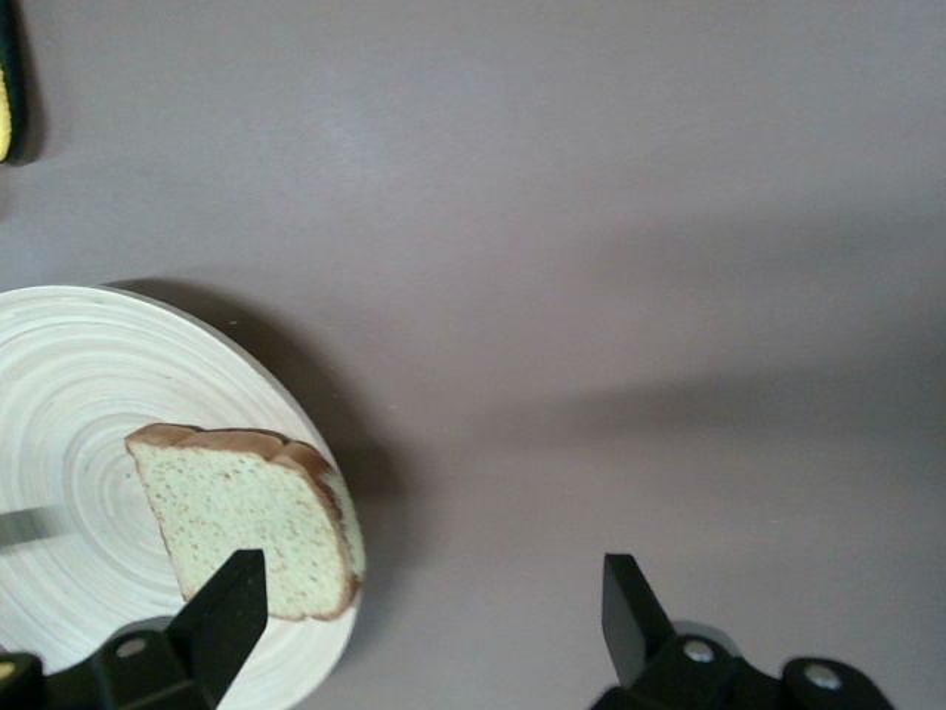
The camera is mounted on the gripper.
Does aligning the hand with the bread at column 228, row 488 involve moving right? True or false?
False
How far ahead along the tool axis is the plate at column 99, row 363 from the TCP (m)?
0.168 metres
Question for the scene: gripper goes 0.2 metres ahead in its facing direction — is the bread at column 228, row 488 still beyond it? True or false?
False
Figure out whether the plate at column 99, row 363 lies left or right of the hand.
Left
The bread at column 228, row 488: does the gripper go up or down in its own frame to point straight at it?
Down
